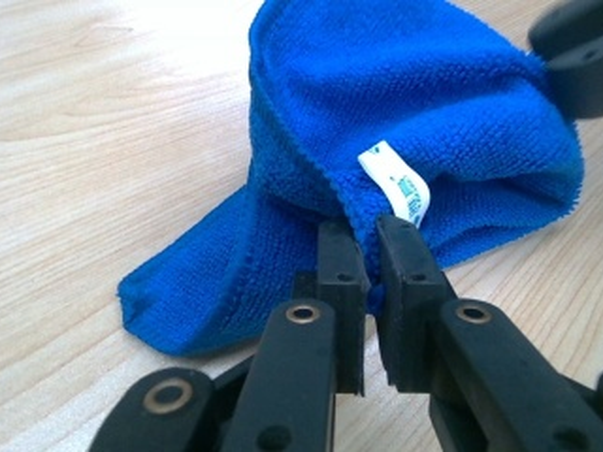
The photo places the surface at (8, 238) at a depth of 0.158 m.
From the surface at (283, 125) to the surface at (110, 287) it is 0.091 m.
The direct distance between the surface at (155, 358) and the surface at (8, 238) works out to 0.081 m.
